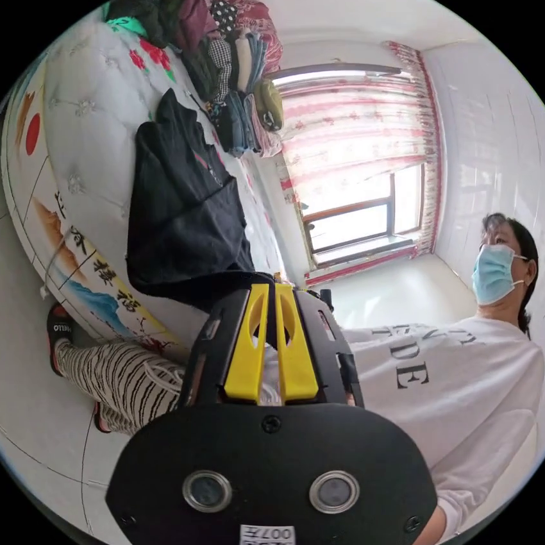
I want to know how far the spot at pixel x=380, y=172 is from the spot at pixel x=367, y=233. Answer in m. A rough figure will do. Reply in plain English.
Approximately 1.0 meters.
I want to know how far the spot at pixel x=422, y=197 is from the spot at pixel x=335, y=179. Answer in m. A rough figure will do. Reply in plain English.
Approximately 1.5 meters.
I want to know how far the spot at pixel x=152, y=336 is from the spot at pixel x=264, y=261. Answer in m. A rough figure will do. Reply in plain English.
Approximately 0.7 meters.
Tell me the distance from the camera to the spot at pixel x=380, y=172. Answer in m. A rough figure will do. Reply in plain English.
It's 1.9 meters away.
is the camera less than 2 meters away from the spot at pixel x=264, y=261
Yes
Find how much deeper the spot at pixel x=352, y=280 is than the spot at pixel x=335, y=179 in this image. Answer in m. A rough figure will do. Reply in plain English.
The gap is 0.5 meters.
